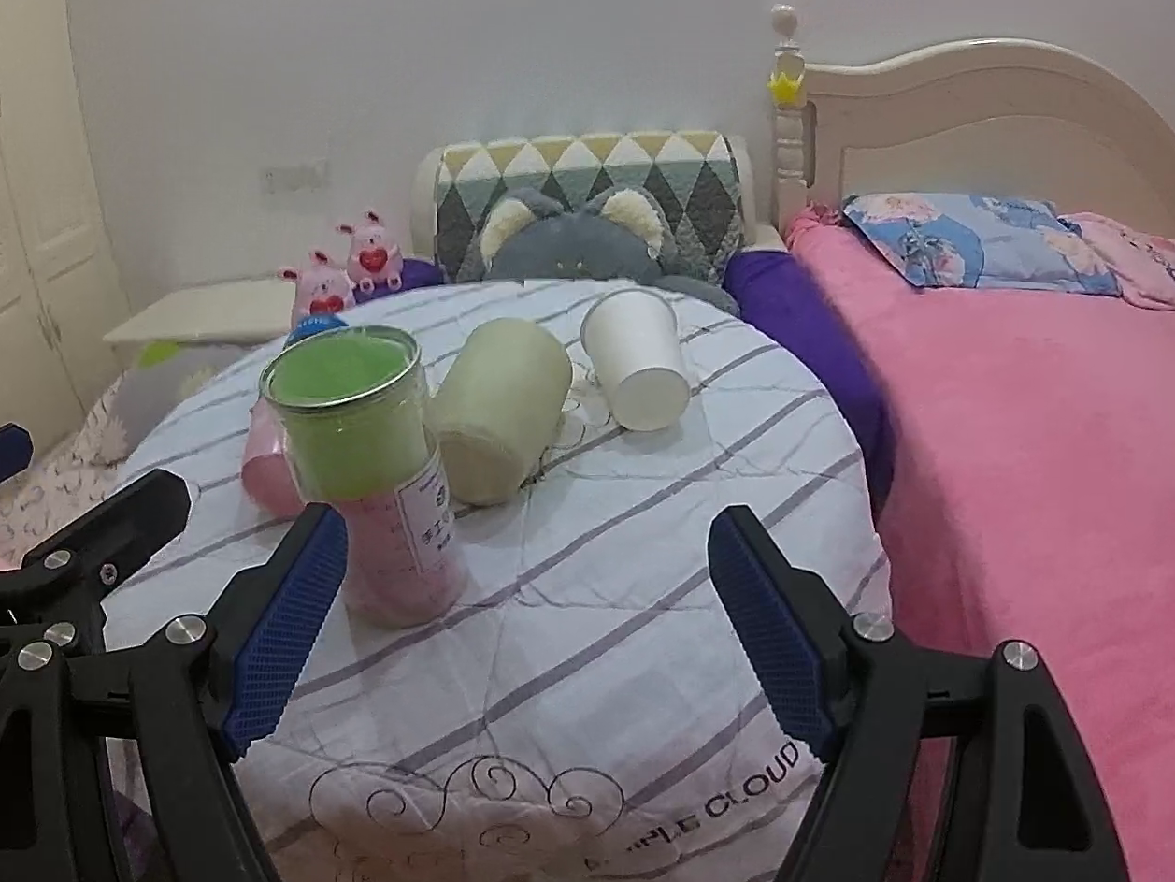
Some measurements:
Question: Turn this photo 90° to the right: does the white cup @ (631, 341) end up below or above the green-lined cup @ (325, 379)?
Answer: below

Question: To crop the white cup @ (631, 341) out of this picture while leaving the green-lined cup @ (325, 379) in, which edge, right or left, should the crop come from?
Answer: right

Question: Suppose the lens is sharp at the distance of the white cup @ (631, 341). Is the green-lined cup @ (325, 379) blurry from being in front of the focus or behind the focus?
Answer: in front of the focus

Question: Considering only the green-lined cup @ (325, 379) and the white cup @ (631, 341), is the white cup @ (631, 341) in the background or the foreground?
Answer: the background

